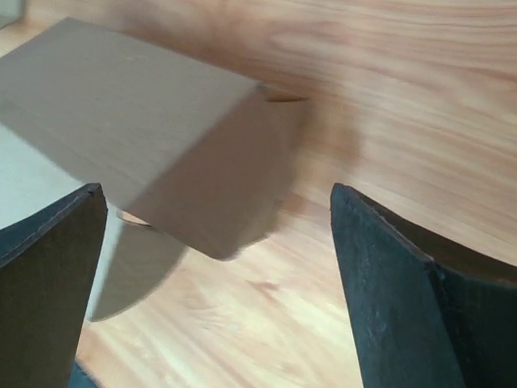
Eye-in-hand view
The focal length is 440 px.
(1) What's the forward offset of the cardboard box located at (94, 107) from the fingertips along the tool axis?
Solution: 2.9 in ahead.
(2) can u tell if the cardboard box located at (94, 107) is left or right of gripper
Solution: Left.
